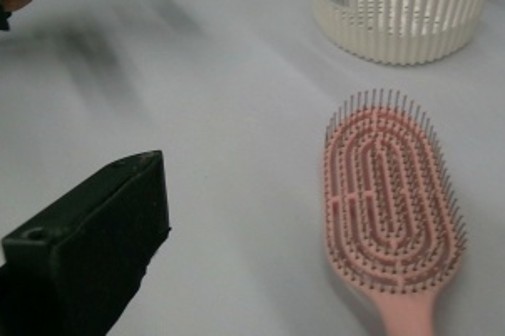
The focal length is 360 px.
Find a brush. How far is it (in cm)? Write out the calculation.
Position in the image: (392, 193)
Opposite edges: (326, 215), (458, 210)
Size in the image = √((458 − 326)² + (215 − 210)²) = 132 px
True size ≈ 7.5 cm
Distance = focal length × true size / size in the image = 360 × 7.5 / 132 = 20.5 cm
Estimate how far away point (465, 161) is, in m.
0.230
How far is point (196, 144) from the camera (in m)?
0.265
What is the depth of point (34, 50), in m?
0.370
